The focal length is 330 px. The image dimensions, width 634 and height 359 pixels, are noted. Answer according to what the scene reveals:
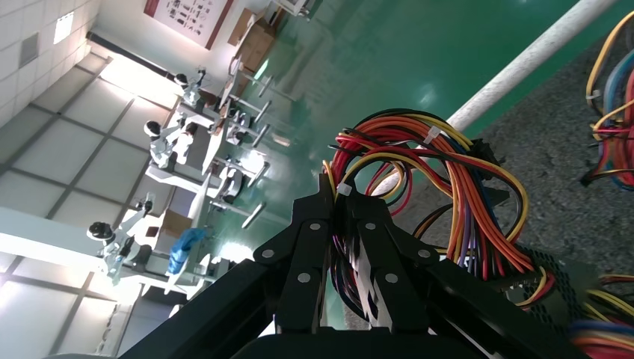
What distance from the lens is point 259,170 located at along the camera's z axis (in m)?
4.286

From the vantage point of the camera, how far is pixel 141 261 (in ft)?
10.381

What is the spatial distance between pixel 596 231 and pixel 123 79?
7810 mm

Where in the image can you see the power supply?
(463, 203)

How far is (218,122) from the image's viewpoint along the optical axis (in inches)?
188.23

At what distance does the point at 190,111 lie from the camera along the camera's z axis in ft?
16.374

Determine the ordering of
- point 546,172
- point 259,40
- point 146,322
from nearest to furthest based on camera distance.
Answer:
point 546,172 < point 146,322 < point 259,40

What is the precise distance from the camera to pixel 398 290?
0.089 metres

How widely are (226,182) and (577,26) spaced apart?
4490 mm

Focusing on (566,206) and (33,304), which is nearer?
(566,206)

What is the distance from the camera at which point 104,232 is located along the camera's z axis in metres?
3.019

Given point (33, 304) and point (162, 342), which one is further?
point (33, 304)

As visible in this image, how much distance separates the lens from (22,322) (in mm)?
4169

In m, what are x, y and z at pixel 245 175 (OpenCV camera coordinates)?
(-1.014, -0.111, 4.608)

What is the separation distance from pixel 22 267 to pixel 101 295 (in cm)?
104.4

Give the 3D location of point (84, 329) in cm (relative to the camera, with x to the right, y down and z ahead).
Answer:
(-320.7, 201.3, 443.2)

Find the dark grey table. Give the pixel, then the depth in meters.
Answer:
(545, 149), 0.410 meters

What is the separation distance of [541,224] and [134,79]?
7.682 m

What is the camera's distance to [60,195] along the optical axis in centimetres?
508.9
